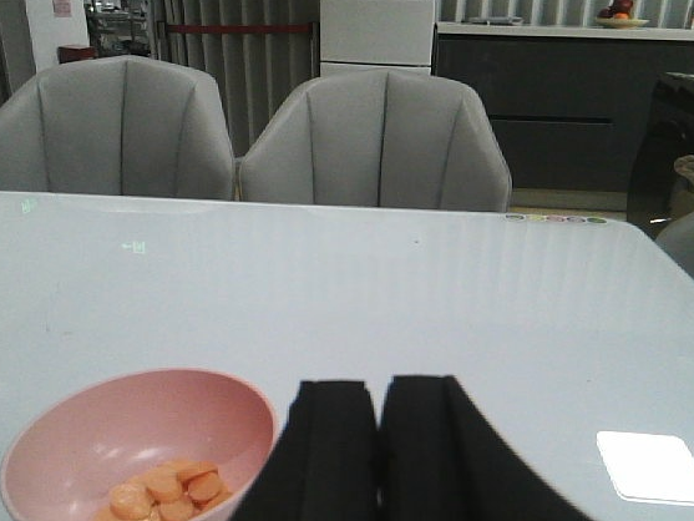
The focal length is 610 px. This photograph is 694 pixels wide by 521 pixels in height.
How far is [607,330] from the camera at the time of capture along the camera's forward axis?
0.56 m

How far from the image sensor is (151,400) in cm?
37.4

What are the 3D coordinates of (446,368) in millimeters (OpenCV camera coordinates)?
(81, 87, 495)

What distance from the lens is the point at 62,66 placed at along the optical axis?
1186 millimetres

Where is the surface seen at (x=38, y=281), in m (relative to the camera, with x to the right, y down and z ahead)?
(-0.314, 0.021, 0.638)

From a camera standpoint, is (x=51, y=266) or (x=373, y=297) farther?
(x=51, y=266)

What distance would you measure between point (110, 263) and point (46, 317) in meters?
0.13

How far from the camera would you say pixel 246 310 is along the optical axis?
58.2cm

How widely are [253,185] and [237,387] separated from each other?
748 mm

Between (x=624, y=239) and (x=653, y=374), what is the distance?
1.067ft

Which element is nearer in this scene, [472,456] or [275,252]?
[472,456]

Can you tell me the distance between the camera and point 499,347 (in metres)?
0.53

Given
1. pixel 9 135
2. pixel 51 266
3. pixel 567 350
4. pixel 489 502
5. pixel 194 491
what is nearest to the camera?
pixel 489 502

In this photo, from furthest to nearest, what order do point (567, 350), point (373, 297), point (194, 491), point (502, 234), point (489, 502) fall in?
point (502, 234) → point (373, 297) → point (567, 350) → point (194, 491) → point (489, 502)

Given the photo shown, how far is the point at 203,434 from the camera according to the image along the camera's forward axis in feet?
1.25

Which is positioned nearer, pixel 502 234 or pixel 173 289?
pixel 173 289

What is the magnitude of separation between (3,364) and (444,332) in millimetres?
361

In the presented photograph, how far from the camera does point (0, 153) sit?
1.12m

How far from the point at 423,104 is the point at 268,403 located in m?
0.88

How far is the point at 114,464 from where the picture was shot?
0.36 meters

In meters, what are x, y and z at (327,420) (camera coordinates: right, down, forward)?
(-0.003, 0.026, 0.100)

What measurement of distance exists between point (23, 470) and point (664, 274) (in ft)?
2.09

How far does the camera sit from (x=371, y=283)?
25.33 inches
